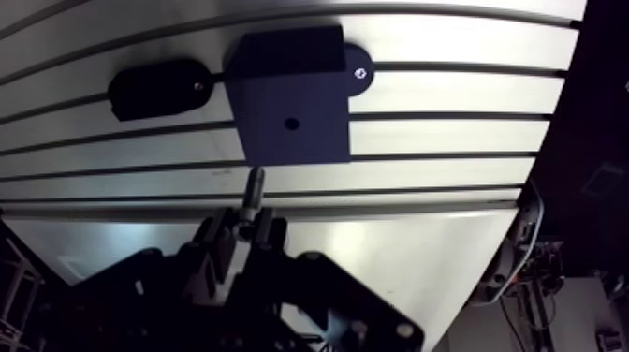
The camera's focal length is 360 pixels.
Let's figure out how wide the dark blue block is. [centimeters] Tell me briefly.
Approximately 7.3 cm.
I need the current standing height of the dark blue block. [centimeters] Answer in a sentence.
It stands 7.1 cm high.
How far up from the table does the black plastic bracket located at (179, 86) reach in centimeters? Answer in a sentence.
It's 2.7 cm tall.
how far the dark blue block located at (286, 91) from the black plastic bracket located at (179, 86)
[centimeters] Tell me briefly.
Roughly 11.5 cm in a straight line.
